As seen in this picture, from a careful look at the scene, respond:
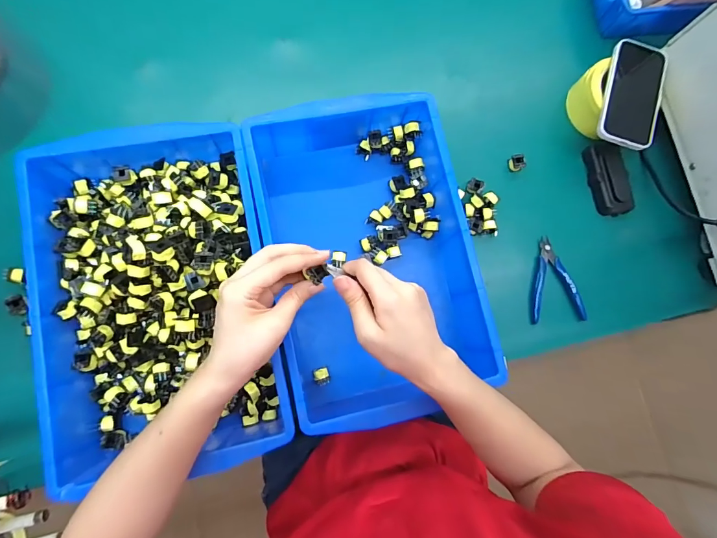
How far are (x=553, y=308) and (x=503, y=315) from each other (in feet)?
0.222

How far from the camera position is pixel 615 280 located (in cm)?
56.8

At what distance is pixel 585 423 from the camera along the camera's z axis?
180.2cm

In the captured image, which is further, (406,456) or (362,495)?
(406,456)

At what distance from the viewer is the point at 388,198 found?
50.8 cm

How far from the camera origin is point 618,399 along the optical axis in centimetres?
162.0

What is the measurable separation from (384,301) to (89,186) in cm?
39.0

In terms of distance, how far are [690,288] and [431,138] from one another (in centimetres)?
45.0

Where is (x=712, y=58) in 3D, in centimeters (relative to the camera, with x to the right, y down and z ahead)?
(43.5, -26.0, 46.2)

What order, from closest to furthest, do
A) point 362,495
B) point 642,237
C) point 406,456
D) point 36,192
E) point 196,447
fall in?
point 196,447 < point 362,495 < point 36,192 < point 406,456 < point 642,237

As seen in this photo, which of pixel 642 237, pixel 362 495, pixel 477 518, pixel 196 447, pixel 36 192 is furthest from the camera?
pixel 642 237

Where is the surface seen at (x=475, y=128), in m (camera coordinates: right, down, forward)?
(0.173, -0.209, 0.556)

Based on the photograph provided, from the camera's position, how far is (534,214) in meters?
0.536

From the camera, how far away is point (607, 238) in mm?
553

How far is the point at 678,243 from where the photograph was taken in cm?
54.4

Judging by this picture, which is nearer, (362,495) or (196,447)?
(196,447)

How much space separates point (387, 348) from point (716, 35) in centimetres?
55.0

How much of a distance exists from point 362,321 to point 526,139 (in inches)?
15.66

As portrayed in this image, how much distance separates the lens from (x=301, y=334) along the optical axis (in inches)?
18.66

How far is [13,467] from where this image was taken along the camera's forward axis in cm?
48.2

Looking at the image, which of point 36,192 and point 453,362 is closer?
point 453,362

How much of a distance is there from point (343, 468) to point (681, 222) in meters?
0.586

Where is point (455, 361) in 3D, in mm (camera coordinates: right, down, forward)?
(91, 87, 354)
